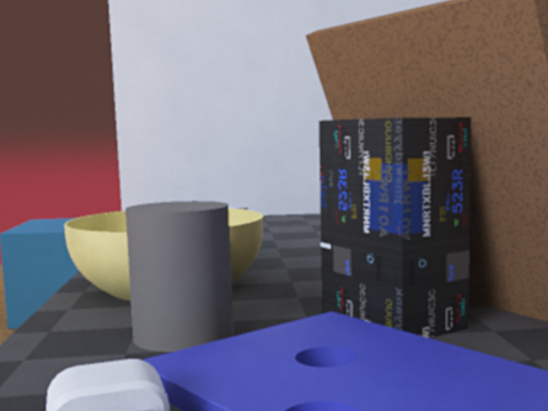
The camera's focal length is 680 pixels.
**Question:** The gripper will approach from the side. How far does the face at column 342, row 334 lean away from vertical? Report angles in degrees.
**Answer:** 90

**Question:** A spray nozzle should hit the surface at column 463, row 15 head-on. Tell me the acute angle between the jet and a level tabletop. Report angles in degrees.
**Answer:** 21

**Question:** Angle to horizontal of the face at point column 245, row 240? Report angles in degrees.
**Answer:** 84

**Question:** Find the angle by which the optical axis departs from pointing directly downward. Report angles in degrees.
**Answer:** 84

